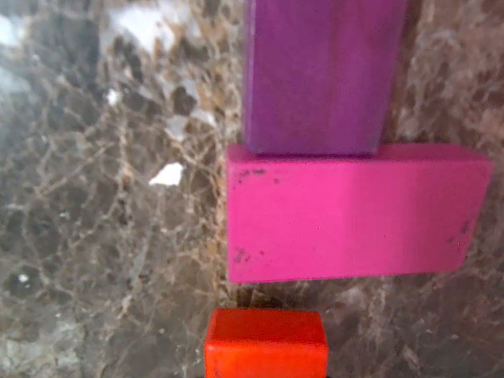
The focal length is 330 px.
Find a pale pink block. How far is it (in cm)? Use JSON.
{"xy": [382, 214], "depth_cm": 7.6}
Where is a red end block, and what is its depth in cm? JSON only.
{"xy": [264, 347], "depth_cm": 7.7}
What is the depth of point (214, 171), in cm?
8.3
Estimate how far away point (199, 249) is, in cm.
9.1
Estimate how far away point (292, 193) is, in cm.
7.1
